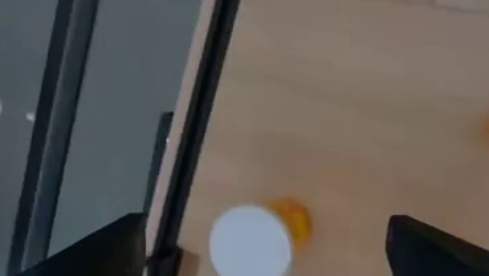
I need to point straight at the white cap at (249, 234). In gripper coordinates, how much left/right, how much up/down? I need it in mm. left 3 millimeters, down 54 millimeters
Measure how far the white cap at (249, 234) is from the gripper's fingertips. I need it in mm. roughly 112 millimeters
